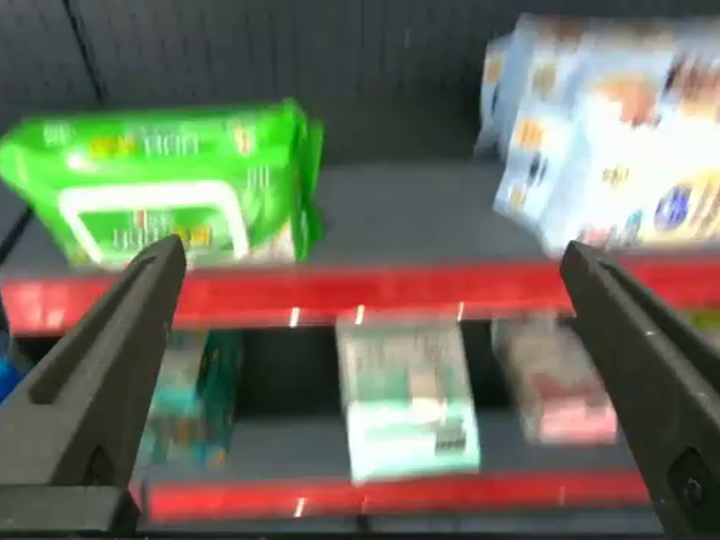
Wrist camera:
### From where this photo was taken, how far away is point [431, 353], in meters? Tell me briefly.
Seen from the camera, point [431, 353] lies at a depth of 0.680 meters.

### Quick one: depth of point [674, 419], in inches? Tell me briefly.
The distance from the camera to point [674, 419] is 3.5 inches.

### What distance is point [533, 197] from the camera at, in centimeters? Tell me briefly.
The range from the camera to point [533, 197] is 40.1 centimeters.

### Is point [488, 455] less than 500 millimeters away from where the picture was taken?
nope

